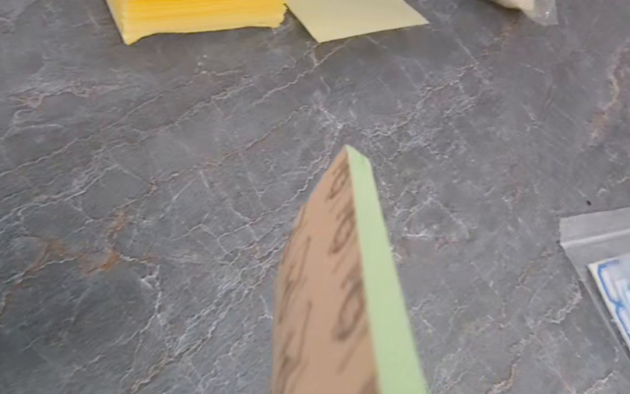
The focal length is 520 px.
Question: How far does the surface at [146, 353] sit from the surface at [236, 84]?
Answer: Around 146 mm, point to point.

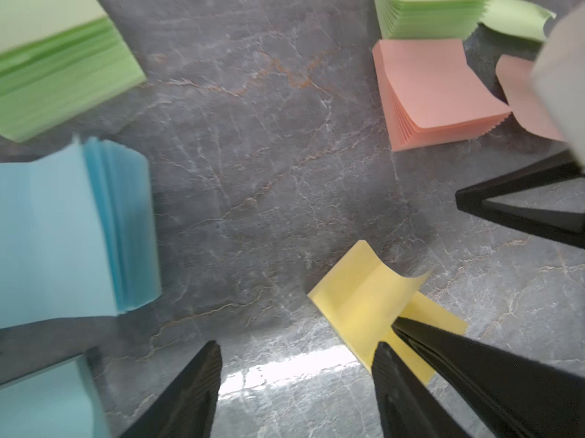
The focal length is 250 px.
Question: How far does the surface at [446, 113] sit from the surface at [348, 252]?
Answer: Around 111 mm, point to point.

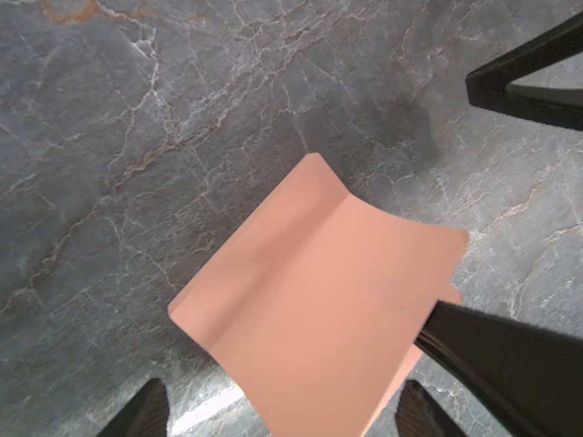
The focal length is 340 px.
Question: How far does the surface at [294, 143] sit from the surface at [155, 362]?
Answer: Around 92 mm, point to point.

